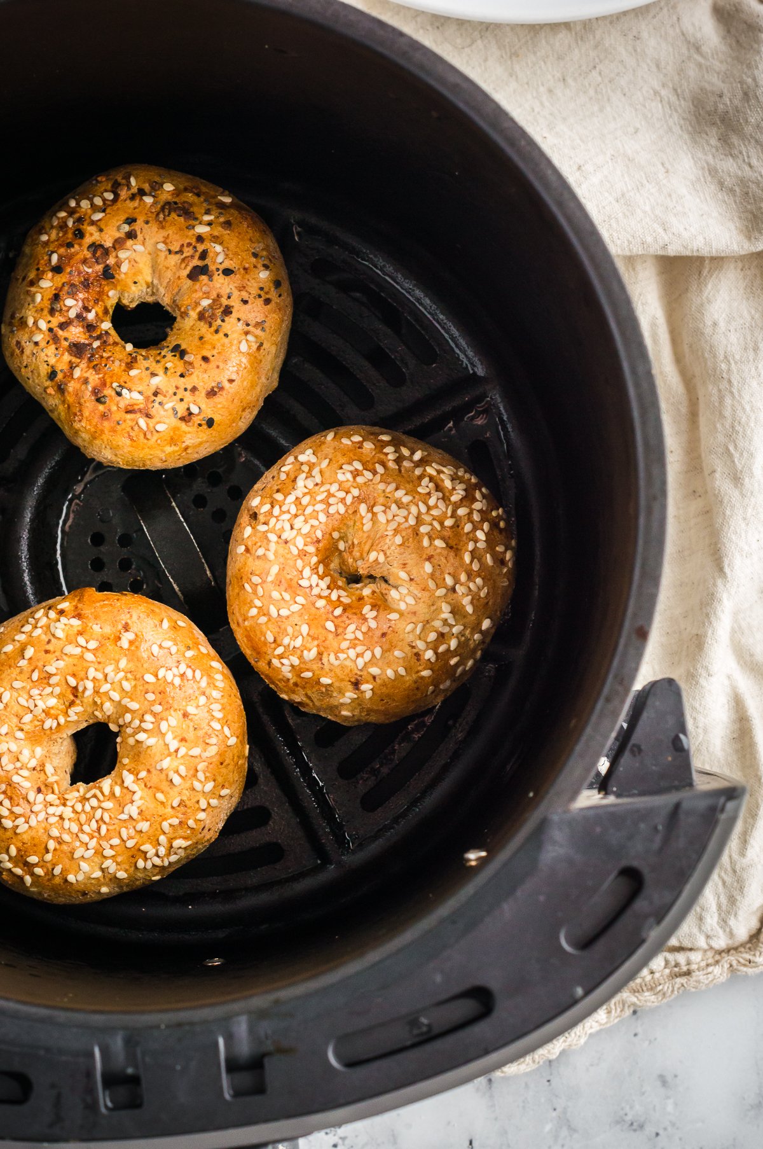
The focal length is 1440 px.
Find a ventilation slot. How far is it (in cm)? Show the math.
Pixel: (411, 1029)
Edges: (332, 1058), (493, 999)
Size in the image = √((493 - 332)² + (1058 - 999)²) = 171 px
Real size ≈ 4.4 cm
Distance from the camera = focal length · real size / size in the image = 1440 · 4.4 / 171 = 37.1 cm
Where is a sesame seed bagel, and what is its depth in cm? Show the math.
Pixel: (368, 576)
Edges: (320, 714), (416, 440)
Size in the image = √((416 - 320)² + (714 - 440)²) = 290 px
Real size ≈ 9.1 cm
Distance from the camera = focal length · real size / size in the image = 1440 · 9.1 / 290 = 45.2 cm
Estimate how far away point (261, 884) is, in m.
0.47
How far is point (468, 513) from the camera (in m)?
0.46
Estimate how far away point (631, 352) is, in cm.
36.7
